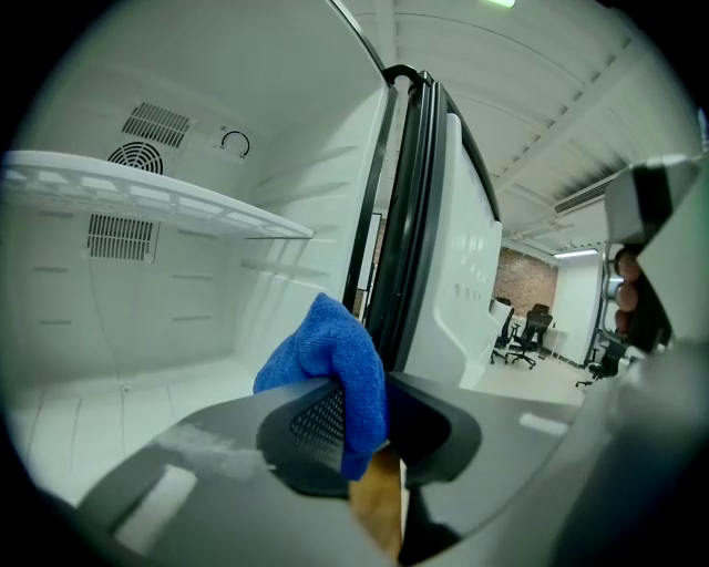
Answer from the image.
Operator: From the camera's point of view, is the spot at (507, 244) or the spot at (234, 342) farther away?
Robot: The spot at (507, 244) is further away.
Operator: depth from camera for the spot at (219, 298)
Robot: Its depth is about 214 mm.
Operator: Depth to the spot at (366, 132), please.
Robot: 124 mm or so.
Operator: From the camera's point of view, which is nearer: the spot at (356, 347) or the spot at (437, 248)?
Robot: The spot at (356, 347) sits closer.
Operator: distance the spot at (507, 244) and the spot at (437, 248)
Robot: Around 4568 mm.
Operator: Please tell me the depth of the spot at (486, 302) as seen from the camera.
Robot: I'd say 353 mm.
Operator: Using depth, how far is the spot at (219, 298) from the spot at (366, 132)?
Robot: I'd say 290 mm.
